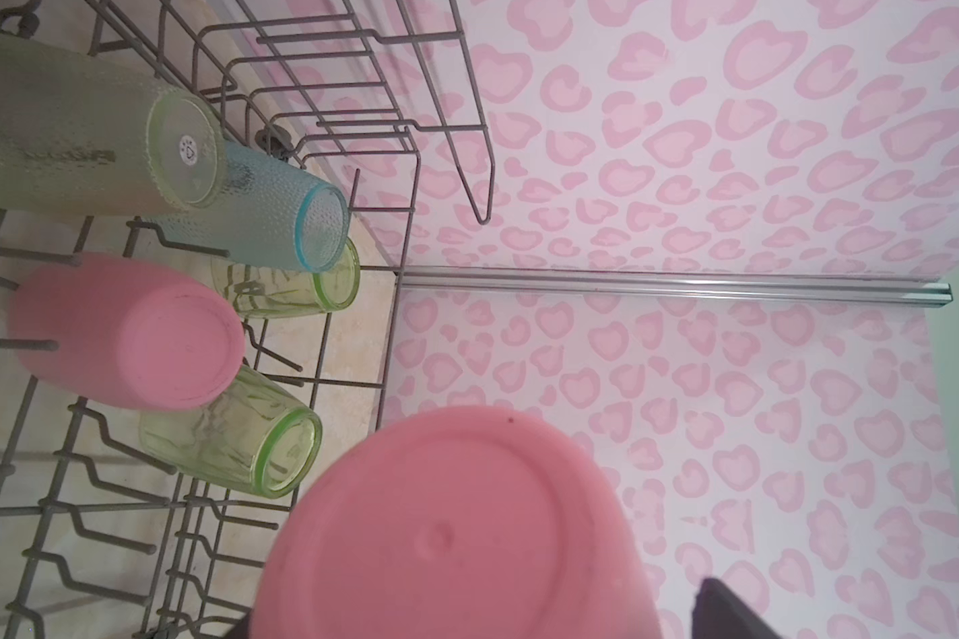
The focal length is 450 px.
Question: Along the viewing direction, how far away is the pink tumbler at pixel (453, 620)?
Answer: 6.5 cm.

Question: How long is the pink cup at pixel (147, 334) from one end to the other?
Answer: 12.0 cm.

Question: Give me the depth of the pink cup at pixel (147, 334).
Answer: 20.7 cm.

